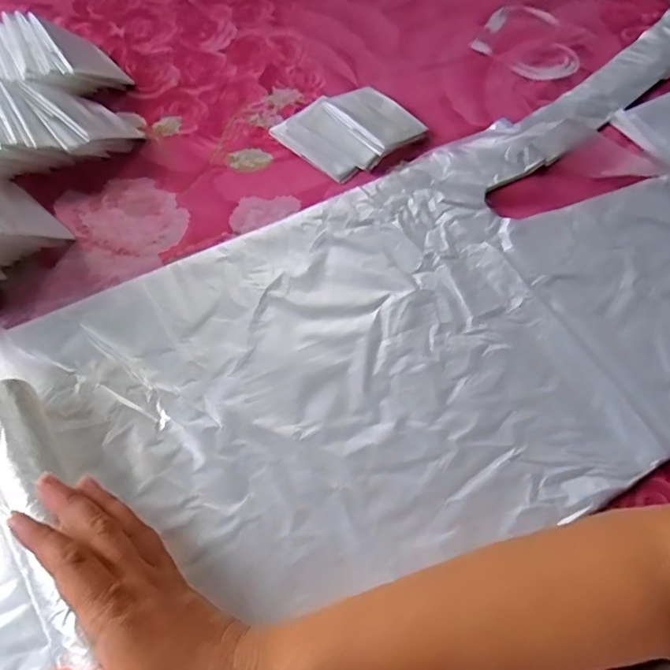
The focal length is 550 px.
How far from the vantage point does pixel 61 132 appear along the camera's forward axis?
438 millimetres

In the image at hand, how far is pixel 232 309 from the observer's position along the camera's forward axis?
40.4cm

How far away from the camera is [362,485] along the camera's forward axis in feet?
1.14

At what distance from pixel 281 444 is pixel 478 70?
0.44 metres

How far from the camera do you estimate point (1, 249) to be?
1.257 feet

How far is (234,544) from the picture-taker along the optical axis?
1.060 ft

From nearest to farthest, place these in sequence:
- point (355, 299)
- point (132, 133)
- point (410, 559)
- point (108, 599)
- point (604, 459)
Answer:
point (108, 599) → point (410, 559) → point (604, 459) → point (355, 299) → point (132, 133)

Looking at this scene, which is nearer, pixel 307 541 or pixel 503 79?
pixel 307 541

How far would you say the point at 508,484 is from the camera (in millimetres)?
354

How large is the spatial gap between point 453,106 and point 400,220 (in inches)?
6.50

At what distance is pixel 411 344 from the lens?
402 mm

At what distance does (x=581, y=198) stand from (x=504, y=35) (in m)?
0.22

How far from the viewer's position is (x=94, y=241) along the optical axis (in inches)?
16.86

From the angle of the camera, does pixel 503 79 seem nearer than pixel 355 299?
No

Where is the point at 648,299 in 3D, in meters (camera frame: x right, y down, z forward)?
(0.248, -0.028, 0.433)

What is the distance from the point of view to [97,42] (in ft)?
1.75

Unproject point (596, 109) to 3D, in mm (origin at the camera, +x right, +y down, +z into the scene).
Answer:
(257, -222, 539)

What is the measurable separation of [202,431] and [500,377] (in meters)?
0.21

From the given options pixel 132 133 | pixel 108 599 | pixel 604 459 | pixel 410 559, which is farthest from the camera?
pixel 132 133

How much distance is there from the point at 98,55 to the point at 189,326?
0.31m

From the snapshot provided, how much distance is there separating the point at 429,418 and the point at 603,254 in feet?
0.69

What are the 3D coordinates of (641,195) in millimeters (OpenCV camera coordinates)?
(271, -123, 483)

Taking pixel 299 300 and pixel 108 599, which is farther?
pixel 299 300
